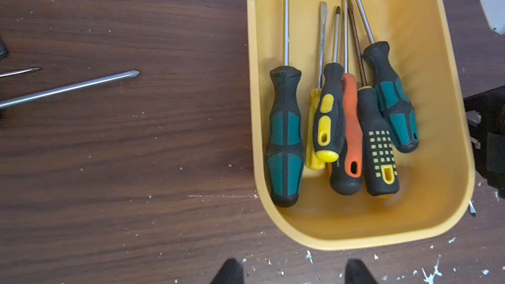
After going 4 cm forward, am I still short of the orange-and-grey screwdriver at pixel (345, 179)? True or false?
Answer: true
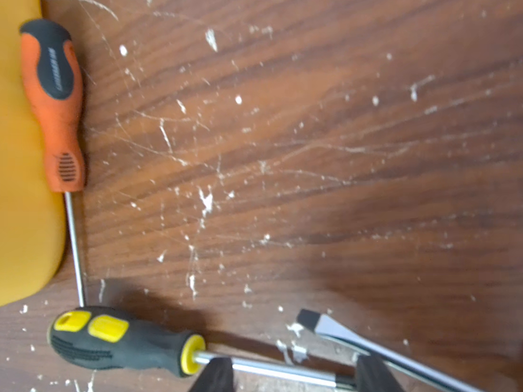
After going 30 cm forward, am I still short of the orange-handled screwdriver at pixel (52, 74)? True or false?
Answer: false
